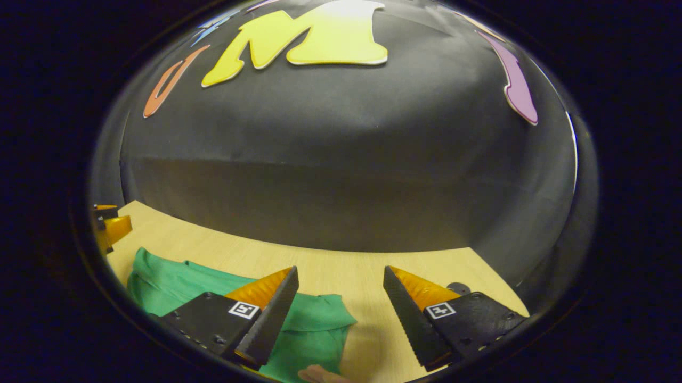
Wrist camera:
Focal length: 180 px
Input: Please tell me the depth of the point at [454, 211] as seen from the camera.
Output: 24.7 cm
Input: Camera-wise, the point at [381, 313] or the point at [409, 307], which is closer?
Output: the point at [409, 307]
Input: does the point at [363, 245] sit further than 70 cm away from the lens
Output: nope
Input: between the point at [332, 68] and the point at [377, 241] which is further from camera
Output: the point at [377, 241]
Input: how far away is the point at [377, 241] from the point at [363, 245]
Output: 2.7 cm
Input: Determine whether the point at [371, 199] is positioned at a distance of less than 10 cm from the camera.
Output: nope
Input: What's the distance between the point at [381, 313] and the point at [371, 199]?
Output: 18.6 cm
